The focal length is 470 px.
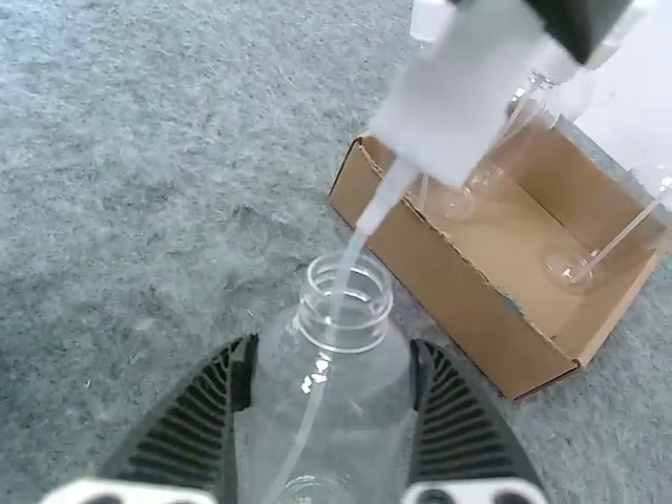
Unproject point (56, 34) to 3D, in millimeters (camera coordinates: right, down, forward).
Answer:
(-188, -142, 306)

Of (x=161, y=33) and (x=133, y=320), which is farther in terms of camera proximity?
(x=161, y=33)

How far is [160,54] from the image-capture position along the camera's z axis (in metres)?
0.33

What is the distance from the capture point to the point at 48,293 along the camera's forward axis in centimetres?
21.9

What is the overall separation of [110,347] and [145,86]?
0.18 m

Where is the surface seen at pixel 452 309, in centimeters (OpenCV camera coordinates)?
(6.2, 3.3, 27.4)

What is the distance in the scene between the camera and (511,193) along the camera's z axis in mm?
412

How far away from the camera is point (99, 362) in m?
0.21

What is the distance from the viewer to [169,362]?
0.733ft

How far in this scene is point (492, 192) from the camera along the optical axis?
402 millimetres

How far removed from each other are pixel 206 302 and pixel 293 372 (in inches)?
5.19

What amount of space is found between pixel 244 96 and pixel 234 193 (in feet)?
0.30

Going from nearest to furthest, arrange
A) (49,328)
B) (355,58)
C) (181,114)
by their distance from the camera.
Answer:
(49,328), (181,114), (355,58)

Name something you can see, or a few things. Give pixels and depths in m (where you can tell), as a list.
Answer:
- tube [356, 247]
- open bottle [334, 403]: 0.128 m

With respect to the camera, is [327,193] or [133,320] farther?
[327,193]

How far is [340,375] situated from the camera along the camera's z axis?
12.7 cm

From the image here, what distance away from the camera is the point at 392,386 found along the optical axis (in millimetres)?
129

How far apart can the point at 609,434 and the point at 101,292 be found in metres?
0.31
